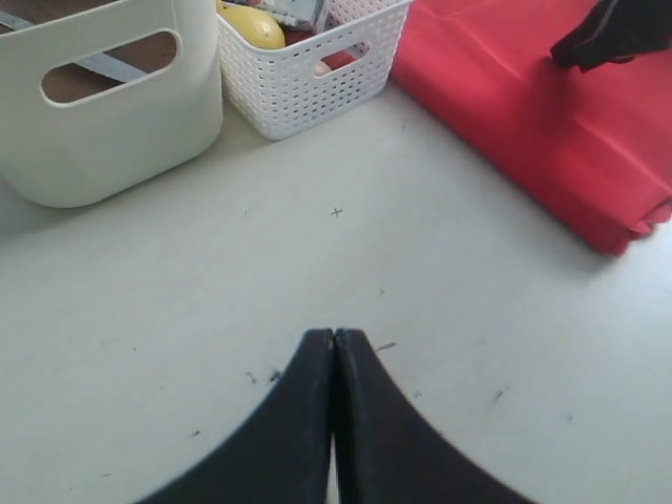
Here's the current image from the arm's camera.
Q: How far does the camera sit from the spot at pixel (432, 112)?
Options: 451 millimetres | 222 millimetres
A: 451 millimetres
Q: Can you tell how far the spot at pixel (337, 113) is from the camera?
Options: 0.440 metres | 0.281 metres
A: 0.440 metres
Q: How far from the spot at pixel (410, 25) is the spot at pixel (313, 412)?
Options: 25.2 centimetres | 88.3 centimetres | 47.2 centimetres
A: 47.2 centimetres
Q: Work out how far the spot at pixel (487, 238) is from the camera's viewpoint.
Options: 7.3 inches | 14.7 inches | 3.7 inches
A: 14.7 inches
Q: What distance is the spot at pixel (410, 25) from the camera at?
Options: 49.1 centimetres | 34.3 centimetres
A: 49.1 centimetres
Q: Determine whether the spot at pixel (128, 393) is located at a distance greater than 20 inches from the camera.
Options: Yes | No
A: No
